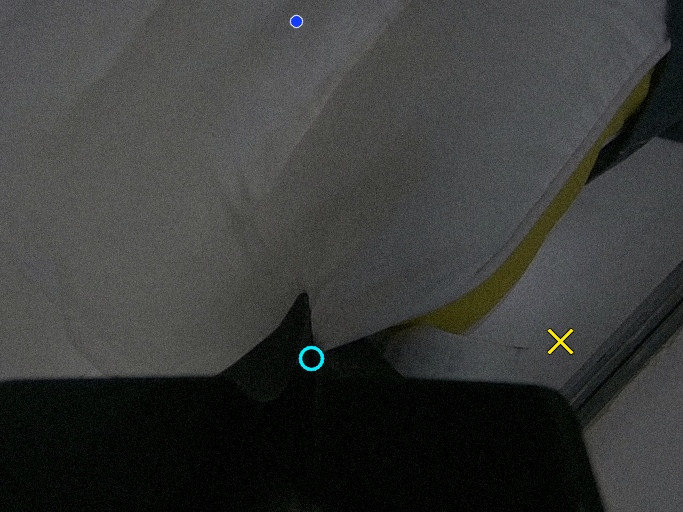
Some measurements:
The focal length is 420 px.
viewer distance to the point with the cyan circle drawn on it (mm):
99
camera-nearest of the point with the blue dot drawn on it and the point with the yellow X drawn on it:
point with the blue dot drawn on it
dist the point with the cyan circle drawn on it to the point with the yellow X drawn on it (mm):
351
